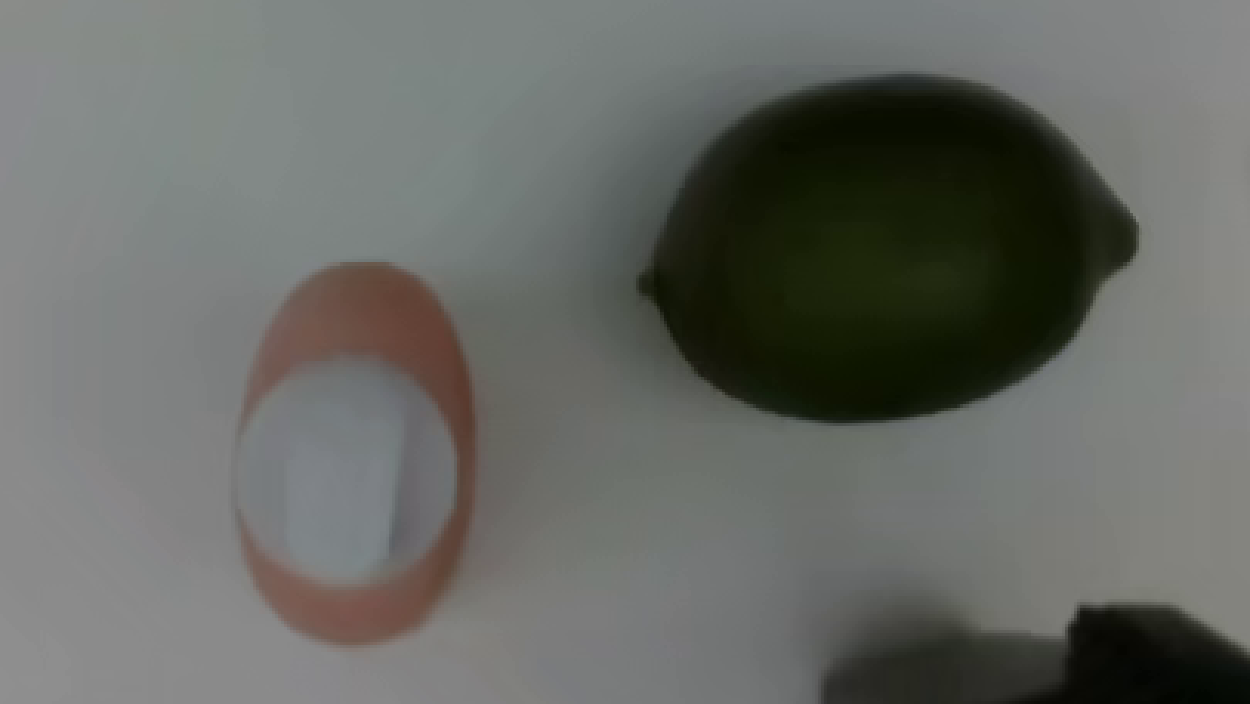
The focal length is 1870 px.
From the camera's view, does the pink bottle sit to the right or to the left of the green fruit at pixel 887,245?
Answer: Left
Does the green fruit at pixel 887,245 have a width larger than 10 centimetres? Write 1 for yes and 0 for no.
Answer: 0
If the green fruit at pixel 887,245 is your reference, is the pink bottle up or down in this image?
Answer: Down
